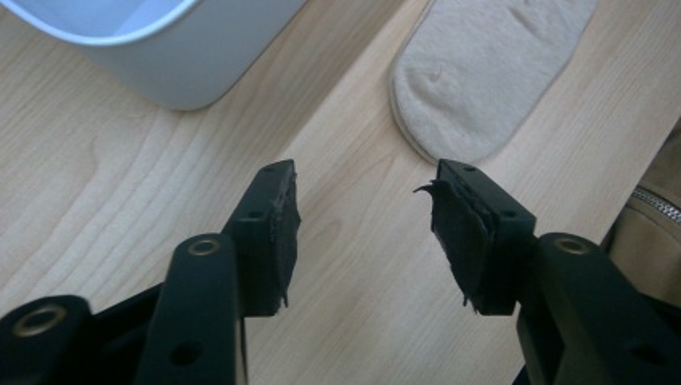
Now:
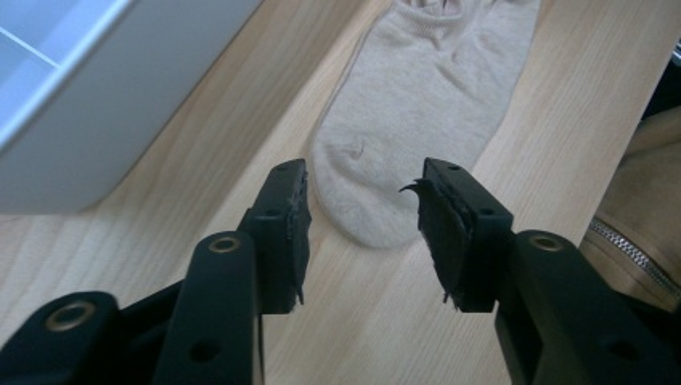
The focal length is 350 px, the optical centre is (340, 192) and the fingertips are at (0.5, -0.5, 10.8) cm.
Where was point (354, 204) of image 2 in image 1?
[429, 122]
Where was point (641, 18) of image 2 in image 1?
out of view
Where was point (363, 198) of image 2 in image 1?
[436, 120]
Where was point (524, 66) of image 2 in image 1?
[593, 14]
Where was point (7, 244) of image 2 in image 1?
[133, 139]
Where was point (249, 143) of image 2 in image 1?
[337, 67]
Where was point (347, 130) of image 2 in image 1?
[427, 58]
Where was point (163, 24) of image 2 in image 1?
out of view
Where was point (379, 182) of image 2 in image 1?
[453, 103]
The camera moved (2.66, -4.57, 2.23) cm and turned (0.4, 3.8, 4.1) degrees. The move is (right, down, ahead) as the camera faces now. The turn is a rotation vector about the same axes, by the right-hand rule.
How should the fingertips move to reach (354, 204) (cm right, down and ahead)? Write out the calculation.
Match in image 1: (429, 122)
Lens distortion: small
Without the rotation = (429, 122) rotated by (-0.4, -3.8, -4.1) degrees = (400, 120)
Disparity in y = 120 - 204 = -84 px
Pixels from centre = 120 - 192 = -72 px
Depth = (focal length * move down - pixels from centre * move ahead) / disparity = (350 * (-4.57) - (-72) * 2.23) / (-84) = (-1599.5 - (-160.56)) / (-84) = -1438.94 / (-84) = 17.1 cm
Right of the camera = (x - centre x) * depth / focal length = (354 - 340) * 17.1 / 350 = 0.7 cm
Down from the camera = (y - centre y) * depth / focal length = (204 - 192) * 17.1 / 350 = 0.6 cm
Offset = (right, down, depth) - fingertips = (0.7, 0.6, 17.1) - (0.5, -0.5, 10.8) = (0.2, 1.1, 6.3) cm
Would closing now pinch that exact spot? no
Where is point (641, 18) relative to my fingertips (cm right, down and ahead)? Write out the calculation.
Match in image 1: out of view, so can't triangulate
Estimated depth: about 22.0 cm
Right of the camera: about 19.1 cm
Down from the camera: about -11.1 cm
Offset = (right, down, depth) - fingertips = (19.1, -11.1, 22.0) - (0.5, -0.5, 10.8) = (18.6, -10.6, 11.2) cm
Would closing now pinch that exact spot? no
